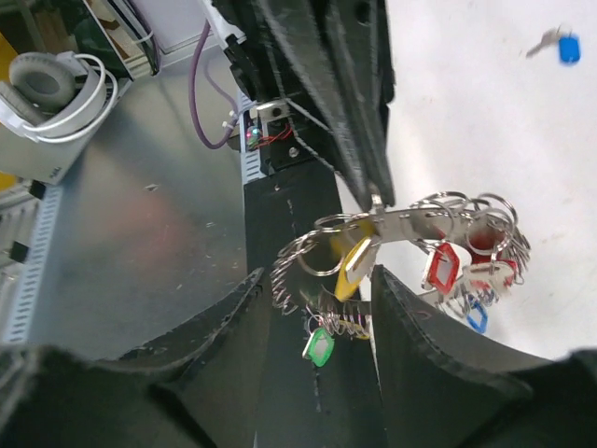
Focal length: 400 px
Question: What's the distance from the claw tips to the yellow-tagged key at column 360, row 259 (millimeters)? Return JSON.
Answer: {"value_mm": 36}

